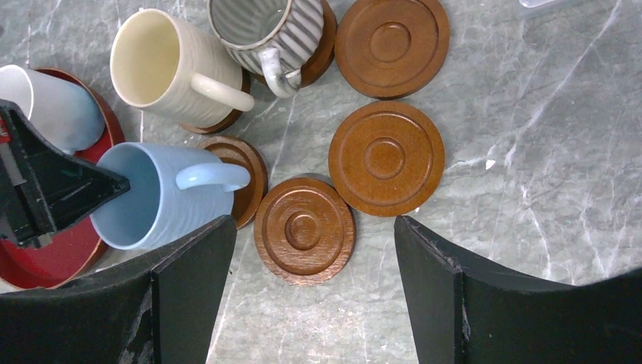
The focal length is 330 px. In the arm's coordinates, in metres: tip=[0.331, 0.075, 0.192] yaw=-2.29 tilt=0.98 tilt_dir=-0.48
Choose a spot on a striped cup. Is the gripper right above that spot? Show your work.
Striped cup: pixel (286, 22)
Going straight down, the gripper lands at: (381, 212)
Offset right in the picture ≈ -0.062 m
Offset up in the picture ≈ 0.156 m
Picture right, in the arm's axes = (cos(yaw), sin(yaw)) = (cos(-2.29), sin(-2.29)) = (-0.659, -0.752)
Picture up, in the arm's axes = (-sin(yaw), cos(yaw)) = (0.752, -0.659)
Move = offset right * picture right + offset up * picture up = -0.062 * (-0.659, -0.752) + 0.156 * (0.752, -0.659) = (0.158, -0.056) m
Target = tip + move = (0.331, 0.075) + (0.158, -0.056) = (0.489, 0.019) m
Length of the move = sqrt(0.158^2 + (-0.056)^2) = 0.168 m
Lined up (within 0.02 m)? 0.168 >= 0.02, so no
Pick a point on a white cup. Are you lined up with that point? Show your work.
White cup: pixel (177, 75)
Going straight down, the gripper lands at: (381, 212)
Offset right in the picture ≈ -0.159 m
Offset up in the picture ≈ 0.118 m
Picture right, in the arm's axes = (cos(yaw), sin(yaw)) = (cos(-2.29), sin(-2.29)) = (-0.659, -0.752)
Picture up, in the arm's axes = (-sin(yaw), cos(yaw)) = (0.752, -0.659)
Move = offset right * picture right + offset up * picture up = -0.159 * (-0.659, -0.752) + 0.118 * (0.752, -0.659) = (0.194, 0.042) m
Target = tip + move = (0.331, 0.075) + (0.194, 0.042) = (0.525, 0.117) m
Length of the move = sqrt(0.194^2 + 0.042^2) = 0.198 m
Lined up (within 0.02 m)? 0.198 >= 0.02, so no
